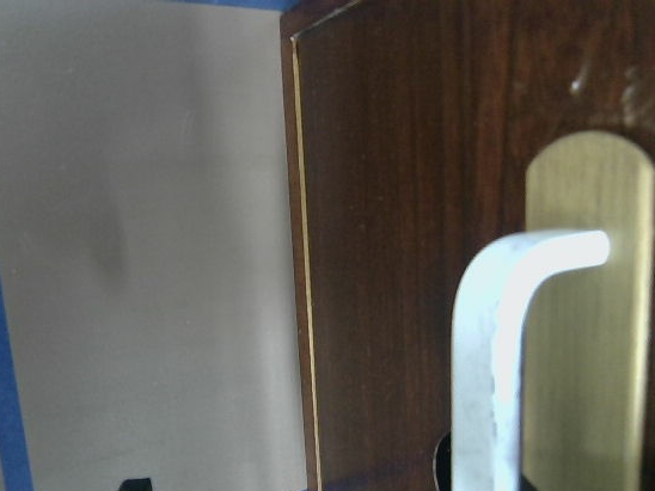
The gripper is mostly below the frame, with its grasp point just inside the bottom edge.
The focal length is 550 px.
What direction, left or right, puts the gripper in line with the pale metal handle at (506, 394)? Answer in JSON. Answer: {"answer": "right"}
